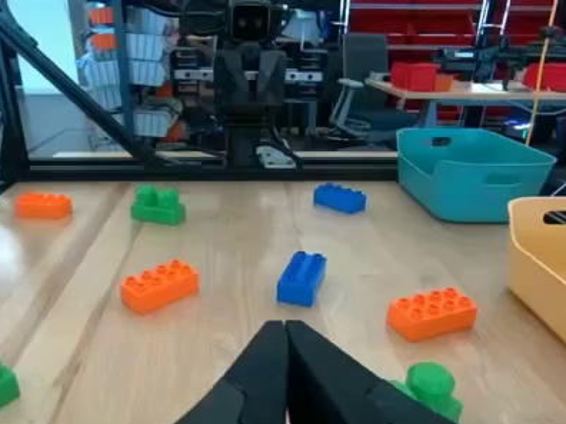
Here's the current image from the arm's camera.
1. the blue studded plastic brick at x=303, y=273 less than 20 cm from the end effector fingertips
no
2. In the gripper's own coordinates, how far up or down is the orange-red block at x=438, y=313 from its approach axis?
Move the gripper 11.1 cm down.
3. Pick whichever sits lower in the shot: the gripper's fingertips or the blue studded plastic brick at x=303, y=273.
In the shot, the gripper's fingertips appear lower than the blue studded plastic brick at x=303, y=273.
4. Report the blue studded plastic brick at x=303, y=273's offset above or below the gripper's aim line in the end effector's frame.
It's 10.2 cm down.
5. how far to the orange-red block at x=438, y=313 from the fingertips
It's 29.1 cm.
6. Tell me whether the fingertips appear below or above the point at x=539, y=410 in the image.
The fingertips appear above the point at x=539, y=410 in the image.
